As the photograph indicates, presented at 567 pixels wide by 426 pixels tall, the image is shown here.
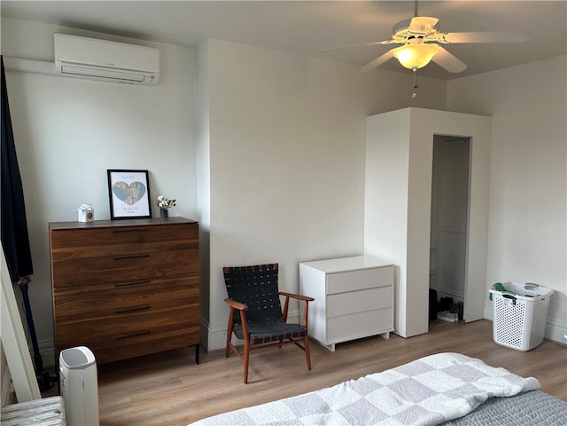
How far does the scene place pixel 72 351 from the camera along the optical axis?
2.68m

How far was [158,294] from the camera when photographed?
3146 millimetres

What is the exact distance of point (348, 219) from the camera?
169 inches

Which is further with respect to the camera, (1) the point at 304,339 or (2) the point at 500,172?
(2) the point at 500,172

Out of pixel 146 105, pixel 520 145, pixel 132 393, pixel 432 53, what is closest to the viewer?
pixel 432 53

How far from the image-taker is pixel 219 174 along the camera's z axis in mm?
3564

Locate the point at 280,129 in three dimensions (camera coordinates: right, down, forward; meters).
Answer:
(-0.03, -0.77, 3.84)

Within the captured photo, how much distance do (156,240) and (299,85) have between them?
1.94 meters

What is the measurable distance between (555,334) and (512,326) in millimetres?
553

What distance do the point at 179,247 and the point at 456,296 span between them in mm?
3419

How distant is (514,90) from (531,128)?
426 millimetres

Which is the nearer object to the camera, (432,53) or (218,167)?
(432,53)

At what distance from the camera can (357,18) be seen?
295 cm

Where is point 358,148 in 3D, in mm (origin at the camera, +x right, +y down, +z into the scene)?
(767, -658, 4301)

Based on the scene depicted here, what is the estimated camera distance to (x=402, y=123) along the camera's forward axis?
3.90m

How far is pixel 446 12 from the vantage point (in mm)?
2832

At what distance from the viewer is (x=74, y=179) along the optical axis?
330cm

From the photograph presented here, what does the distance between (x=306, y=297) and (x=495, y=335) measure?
1.87 m

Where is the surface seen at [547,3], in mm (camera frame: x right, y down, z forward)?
(1706, -1352, 2709)

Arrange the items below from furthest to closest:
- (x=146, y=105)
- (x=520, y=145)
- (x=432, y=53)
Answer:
(x=520, y=145)
(x=146, y=105)
(x=432, y=53)

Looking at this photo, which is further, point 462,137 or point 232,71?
point 462,137

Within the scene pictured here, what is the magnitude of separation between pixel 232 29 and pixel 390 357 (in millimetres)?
2941

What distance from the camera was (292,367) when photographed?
11.0 ft
